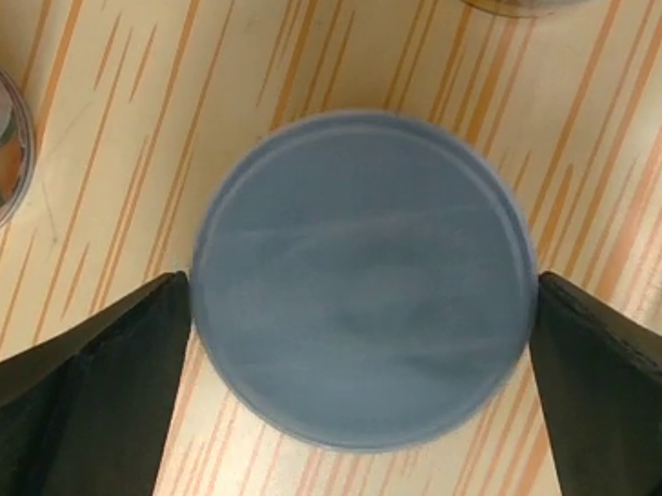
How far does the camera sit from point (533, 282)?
13.8 cm
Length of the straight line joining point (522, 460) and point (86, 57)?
16.9 cm
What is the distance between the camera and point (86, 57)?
20.2 cm
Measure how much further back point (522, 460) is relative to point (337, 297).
6.6 cm
